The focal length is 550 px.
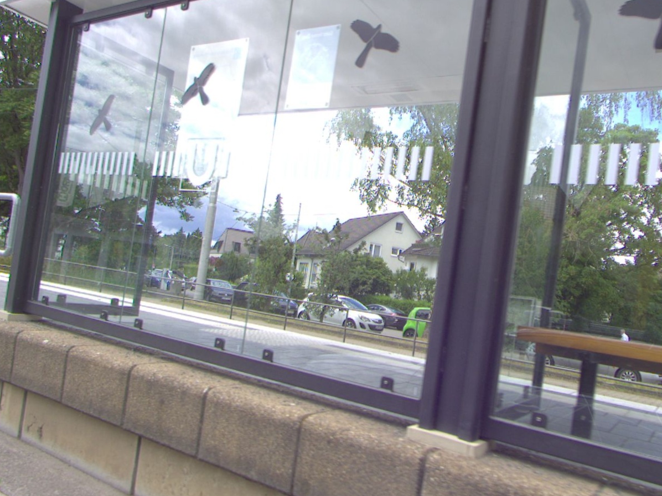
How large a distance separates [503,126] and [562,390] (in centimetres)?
287

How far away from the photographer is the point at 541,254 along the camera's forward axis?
7.77ft

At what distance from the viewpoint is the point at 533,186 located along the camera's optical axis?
2.27m

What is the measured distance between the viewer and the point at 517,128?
2.11m

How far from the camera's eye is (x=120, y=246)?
29135 mm

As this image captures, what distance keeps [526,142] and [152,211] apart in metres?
3.80

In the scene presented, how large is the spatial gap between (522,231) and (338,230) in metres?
16.8

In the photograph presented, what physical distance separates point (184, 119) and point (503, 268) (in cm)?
223

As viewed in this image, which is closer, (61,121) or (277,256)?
(61,121)

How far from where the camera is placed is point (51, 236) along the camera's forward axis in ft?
13.8

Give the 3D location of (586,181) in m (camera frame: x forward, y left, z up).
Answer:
(1.99, -0.96, 0.24)

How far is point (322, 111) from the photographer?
2.88 metres

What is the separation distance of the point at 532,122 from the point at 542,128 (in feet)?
0.19

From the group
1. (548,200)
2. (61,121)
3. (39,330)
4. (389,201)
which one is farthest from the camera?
(389,201)

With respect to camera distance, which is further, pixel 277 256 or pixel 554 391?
pixel 277 256

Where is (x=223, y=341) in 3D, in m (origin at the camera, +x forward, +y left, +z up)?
(4.72, 0.90, -0.77)

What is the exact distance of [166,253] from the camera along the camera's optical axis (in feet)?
69.1

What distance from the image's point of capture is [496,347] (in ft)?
6.84

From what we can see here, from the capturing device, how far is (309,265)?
214 ft

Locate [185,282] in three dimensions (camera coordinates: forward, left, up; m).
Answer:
(17.50, 4.47, -1.05)

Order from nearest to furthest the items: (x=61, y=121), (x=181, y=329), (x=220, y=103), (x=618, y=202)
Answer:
(x=220, y=103)
(x=61, y=121)
(x=181, y=329)
(x=618, y=202)

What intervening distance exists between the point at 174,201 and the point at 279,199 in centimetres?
4555

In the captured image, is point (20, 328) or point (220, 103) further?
point (20, 328)
